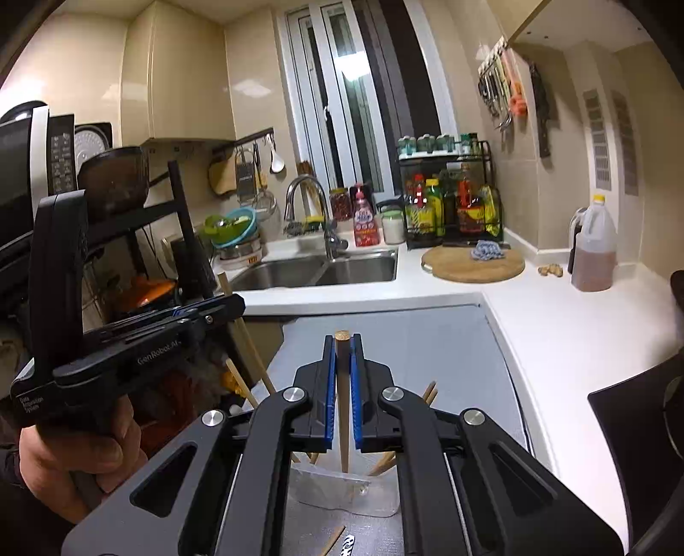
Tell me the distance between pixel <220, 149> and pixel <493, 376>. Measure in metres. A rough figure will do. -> 1.50
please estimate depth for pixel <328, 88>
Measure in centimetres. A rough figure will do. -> 106
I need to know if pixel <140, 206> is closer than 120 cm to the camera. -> yes
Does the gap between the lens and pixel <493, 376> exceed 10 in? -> yes
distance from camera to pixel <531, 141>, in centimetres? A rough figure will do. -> 52
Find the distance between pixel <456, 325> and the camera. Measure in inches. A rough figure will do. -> 22
